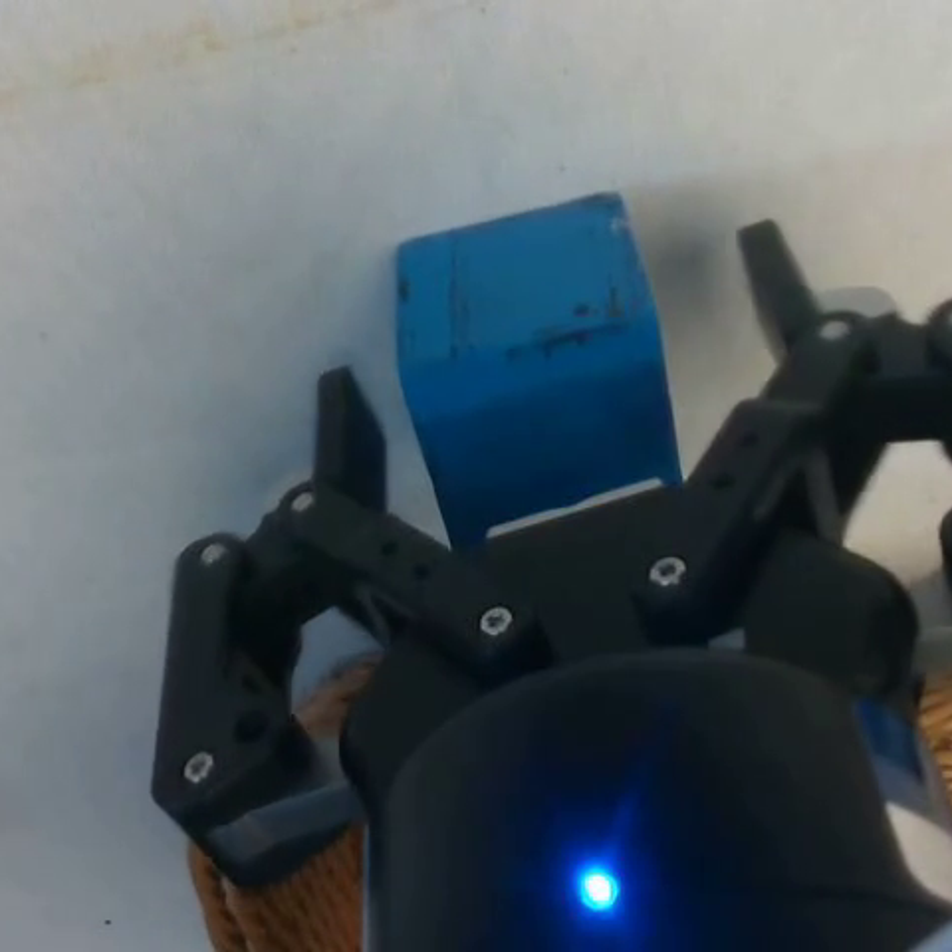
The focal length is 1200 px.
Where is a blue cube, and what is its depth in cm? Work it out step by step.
Position in the image: (532, 365)
Endpoints: (404, 400), (660, 336)
Span in pixels = √((660 - 404)² + (400 - 336)²) = 264 px
Real span ≈ 4.7 cm
Depth = focal length · real span / span in pixels = 1200 · 4.7 / 264 = 21.4 cm
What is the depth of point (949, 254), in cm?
26.2
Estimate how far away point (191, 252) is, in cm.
26.1
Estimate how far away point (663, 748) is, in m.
0.112
